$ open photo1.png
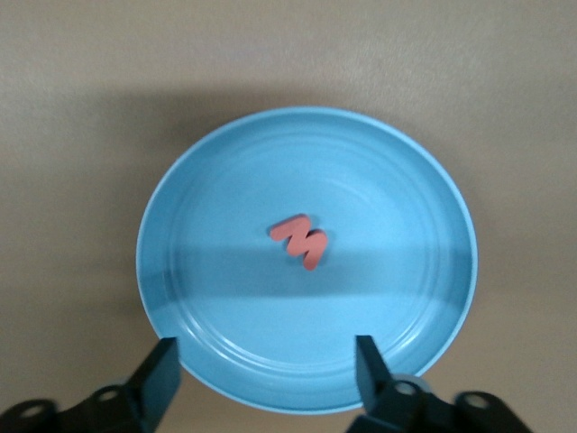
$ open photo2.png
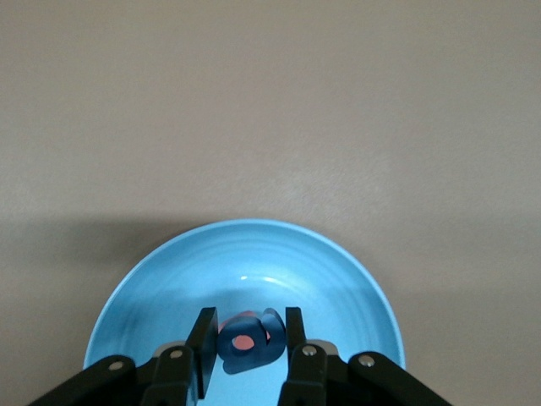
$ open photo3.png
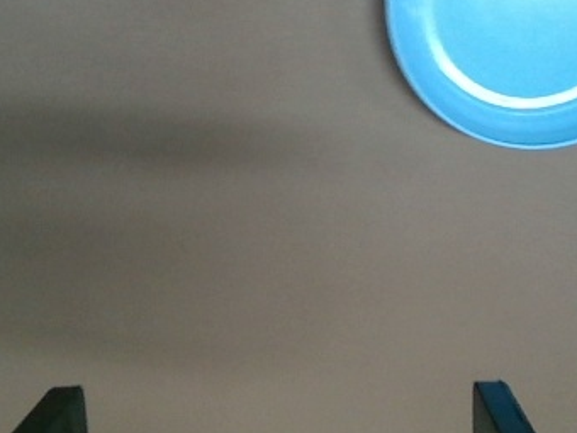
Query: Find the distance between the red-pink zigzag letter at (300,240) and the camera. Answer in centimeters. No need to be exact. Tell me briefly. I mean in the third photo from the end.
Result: The camera is 21 centimetres from the red-pink zigzag letter at (300,240).
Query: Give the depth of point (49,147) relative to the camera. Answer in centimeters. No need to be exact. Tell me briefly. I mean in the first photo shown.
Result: It's 21 centimetres away.
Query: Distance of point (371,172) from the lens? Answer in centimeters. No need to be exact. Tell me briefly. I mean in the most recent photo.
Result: Roughly 47 centimetres.
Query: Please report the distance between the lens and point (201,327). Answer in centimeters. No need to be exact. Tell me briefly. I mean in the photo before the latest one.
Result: About 14 centimetres from the camera.
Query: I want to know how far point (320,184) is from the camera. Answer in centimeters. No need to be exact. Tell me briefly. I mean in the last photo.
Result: Depth: 48 centimetres.
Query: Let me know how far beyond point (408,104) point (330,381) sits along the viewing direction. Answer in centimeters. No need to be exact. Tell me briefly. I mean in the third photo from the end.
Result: Estimated 4 centimetres.
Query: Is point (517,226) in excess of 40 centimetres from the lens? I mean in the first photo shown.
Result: Nope.
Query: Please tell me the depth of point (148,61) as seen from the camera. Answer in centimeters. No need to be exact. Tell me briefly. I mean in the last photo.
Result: I'd say 45 centimetres.
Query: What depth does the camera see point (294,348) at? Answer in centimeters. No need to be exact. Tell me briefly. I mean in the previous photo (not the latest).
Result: Its depth is about 12 centimetres.
